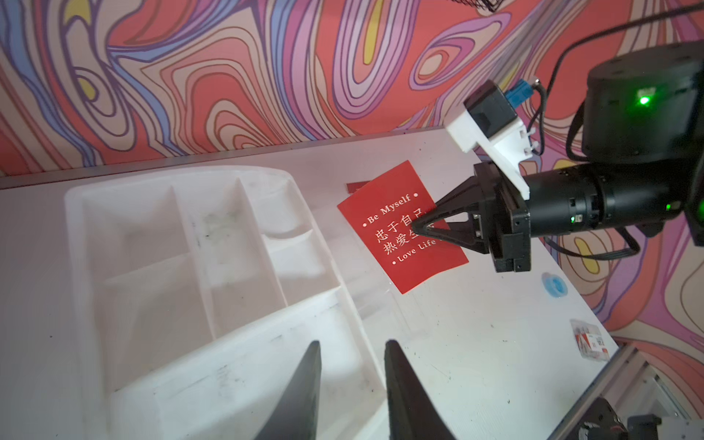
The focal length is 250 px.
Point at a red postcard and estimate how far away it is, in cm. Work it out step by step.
Position in the image: (415, 270)
Edges: (371, 181), (429, 278)
Span in the image = √((429 − 371)² + (278 − 181)²) = 113 px
Real span ≈ 13.6 cm
Depth = focal length × real span / span in the image = 250 × 13.6 / 113 = 30.1 cm
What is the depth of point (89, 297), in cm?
14.8
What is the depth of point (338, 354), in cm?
22.6
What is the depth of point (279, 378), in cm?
20.5
